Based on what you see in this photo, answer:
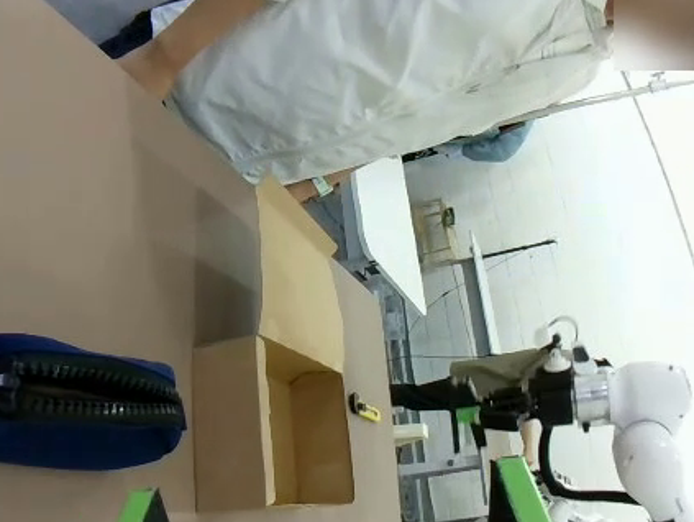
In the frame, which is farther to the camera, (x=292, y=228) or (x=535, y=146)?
(x=535, y=146)

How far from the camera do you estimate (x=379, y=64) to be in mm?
744

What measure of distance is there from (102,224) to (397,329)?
12.270 feet

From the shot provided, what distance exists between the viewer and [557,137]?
455.7 cm

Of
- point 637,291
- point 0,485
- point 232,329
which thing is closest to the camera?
point 0,485

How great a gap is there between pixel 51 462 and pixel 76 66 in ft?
1.262

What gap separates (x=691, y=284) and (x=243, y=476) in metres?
4.134

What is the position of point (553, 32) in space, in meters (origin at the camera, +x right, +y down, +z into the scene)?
(0.274, -0.307, 0.720)

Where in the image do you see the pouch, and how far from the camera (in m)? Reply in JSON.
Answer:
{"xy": [46, 401], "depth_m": 0.324}

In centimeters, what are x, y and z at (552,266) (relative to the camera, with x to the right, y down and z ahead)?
(152.3, 2.4, 424.5)

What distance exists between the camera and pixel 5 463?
1.191ft

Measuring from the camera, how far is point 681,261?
3866mm

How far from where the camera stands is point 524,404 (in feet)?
2.722

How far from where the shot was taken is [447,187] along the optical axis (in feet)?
15.771

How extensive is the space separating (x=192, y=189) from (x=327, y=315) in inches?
9.78

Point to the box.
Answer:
[276, 442]

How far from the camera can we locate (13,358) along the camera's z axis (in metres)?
0.313

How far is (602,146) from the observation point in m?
4.381

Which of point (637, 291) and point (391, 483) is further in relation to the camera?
point (637, 291)
